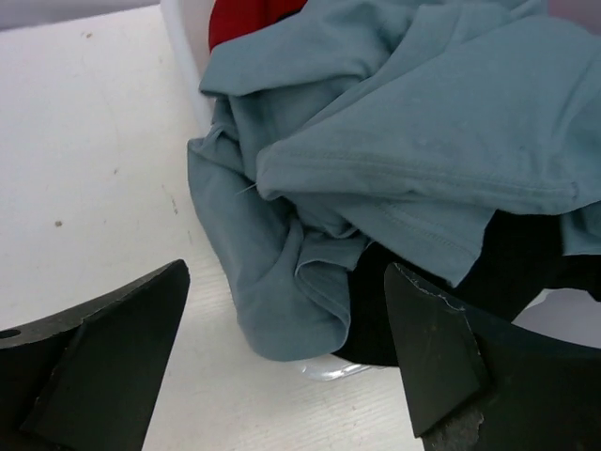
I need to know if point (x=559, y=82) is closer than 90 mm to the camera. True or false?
false
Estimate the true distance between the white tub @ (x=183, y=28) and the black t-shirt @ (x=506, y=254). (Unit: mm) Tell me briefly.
They're about 296 mm apart.
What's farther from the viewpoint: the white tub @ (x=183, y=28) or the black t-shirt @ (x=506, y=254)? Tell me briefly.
The white tub is further.
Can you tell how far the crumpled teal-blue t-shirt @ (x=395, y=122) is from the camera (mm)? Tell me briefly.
Roughly 194 mm.
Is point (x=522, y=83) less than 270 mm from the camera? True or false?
true
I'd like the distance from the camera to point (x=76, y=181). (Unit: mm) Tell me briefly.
I'd estimate 366 mm.
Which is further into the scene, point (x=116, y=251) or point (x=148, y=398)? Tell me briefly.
Point (x=116, y=251) sits farther back.
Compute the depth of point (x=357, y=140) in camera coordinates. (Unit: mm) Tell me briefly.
Around 194 mm.
